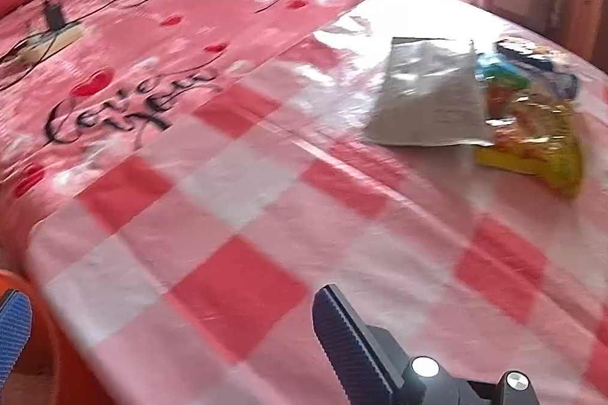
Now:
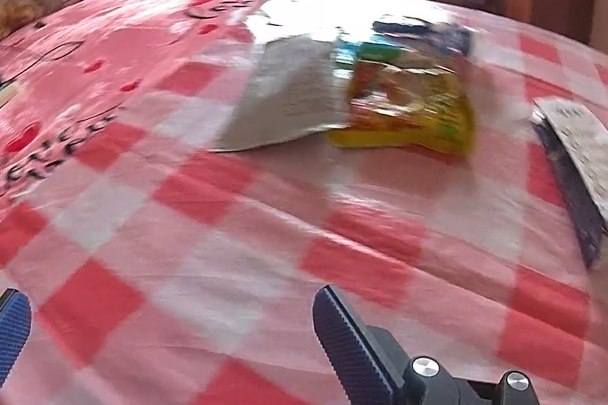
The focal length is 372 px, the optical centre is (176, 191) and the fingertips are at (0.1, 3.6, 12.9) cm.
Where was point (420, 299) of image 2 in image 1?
[542, 319]
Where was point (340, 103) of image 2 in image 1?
[483, 120]
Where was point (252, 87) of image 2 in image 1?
[392, 81]
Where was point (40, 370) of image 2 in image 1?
[180, 364]
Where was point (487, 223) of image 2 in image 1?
[586, 261]
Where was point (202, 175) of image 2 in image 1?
[353, 163]
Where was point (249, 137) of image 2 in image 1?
[399, 134]
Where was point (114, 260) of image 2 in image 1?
[266, 242]
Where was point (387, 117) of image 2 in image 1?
[521, 145]
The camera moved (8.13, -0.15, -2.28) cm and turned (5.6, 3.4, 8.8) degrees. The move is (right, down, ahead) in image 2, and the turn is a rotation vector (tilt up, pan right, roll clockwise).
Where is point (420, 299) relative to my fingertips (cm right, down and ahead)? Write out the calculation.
Same point in image 1: (542, 319)
Lens distortion: too large to triangulate
Depth by eye ~ 14.3 cm
Right of the camera ~ 11.5 cm
Down from the camera ~ 5.1 cm
From the fingertips = (right, down, depth) - fingertips = (11.5, 5.1, 14.3) - (0.1, 3.6, 12.9) = (11.4, 1.5, 1.4) cm
Is that point where the fingertips would close? no
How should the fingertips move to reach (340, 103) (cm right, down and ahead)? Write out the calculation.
Same point in image 1: (483, 120)
Lens distortion: too large to triangulate
Depth by eye ~ 22.1 cm
Right of the camera ~ 10.7 cm
Down from the camera ~ -5.7 cm
From the fingertips = (right, down, depth) - fingertips = (10.7, -5.7, 22.1) - (0.1, 3.6, 12.9) = (10.6, -9.3, 9.2) cm
Is that point where the fingertips would close? no
